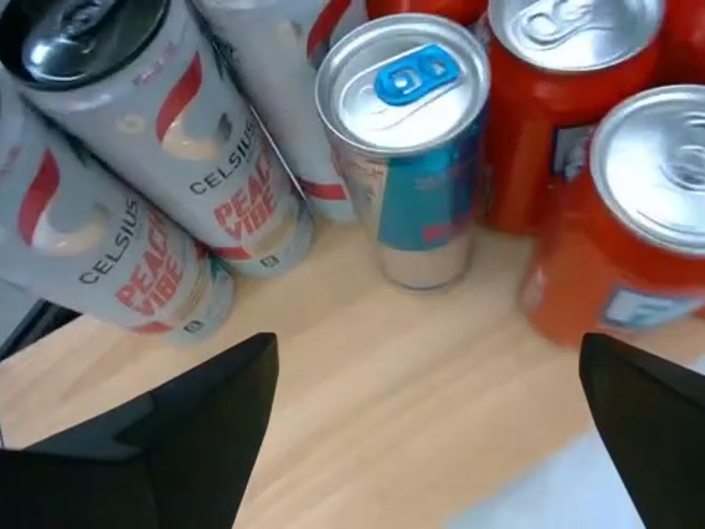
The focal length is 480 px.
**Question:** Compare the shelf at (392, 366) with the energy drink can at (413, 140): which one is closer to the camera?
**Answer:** the energy drink can

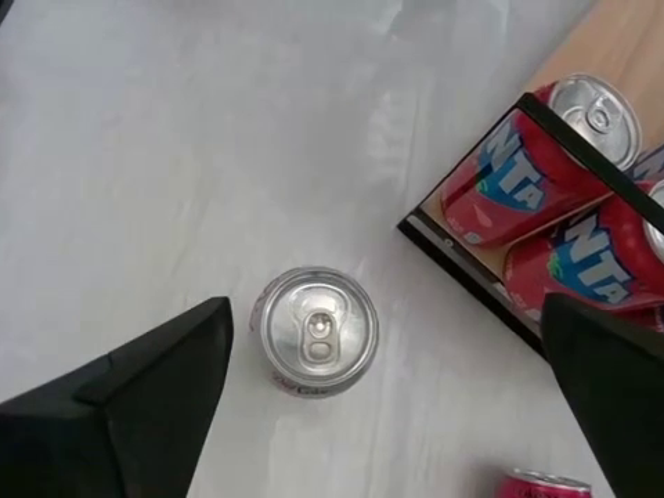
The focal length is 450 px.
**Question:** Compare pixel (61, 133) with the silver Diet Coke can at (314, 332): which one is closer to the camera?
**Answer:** the silver Diet Coke can at (314, 332)

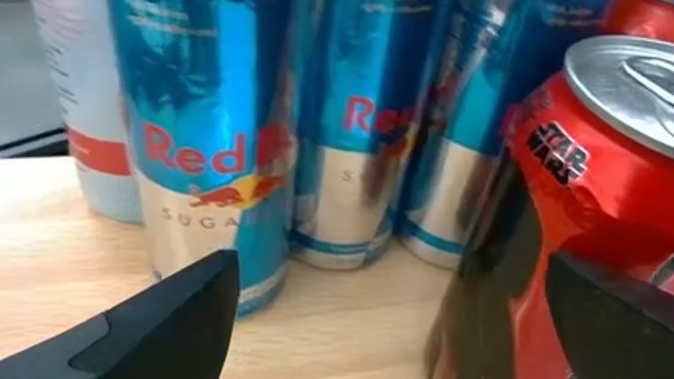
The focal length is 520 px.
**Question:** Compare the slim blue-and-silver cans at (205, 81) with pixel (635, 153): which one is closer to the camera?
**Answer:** pixel (635, 153)

